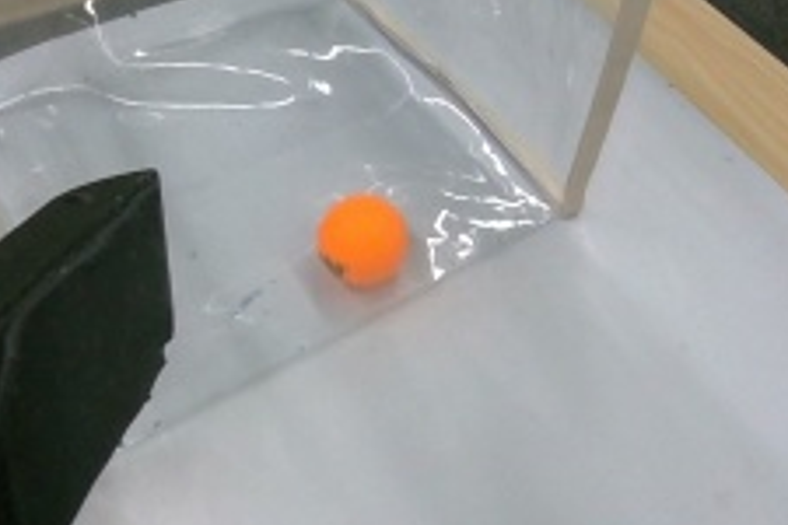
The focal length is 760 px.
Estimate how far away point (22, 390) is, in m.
0.061
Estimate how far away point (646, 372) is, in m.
0.332
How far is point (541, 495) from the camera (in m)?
0.298
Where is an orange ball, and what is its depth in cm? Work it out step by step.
Location: (362, 232)
Endpoints: (332, 206), (397, 270)
Apparent size = sqrt((397 - 332)^2 + (270 - 206)^2) = 91 px
True size: about 4.0 cm
Depth = focal length * true size / apparent size = 760 * 4.0 / 91 = 33.4 cm
